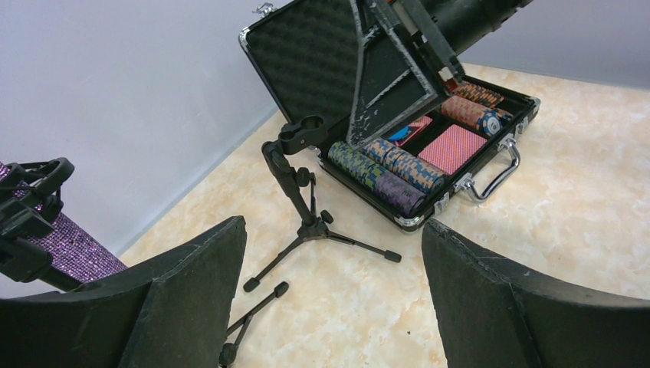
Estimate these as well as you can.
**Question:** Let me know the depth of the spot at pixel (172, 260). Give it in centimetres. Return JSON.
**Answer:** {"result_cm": 9.4}

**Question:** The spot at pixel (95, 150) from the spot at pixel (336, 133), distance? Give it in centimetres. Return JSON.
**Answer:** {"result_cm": 38.4}

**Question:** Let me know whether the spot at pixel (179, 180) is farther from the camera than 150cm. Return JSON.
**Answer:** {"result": false}

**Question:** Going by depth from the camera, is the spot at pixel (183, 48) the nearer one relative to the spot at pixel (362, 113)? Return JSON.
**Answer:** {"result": false}

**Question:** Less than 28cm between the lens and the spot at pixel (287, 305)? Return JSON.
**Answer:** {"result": false}

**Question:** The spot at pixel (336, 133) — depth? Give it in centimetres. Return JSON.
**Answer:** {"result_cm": 56.3}

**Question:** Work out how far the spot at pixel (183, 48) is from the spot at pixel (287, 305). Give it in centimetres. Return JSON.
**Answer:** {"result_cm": 45.4}

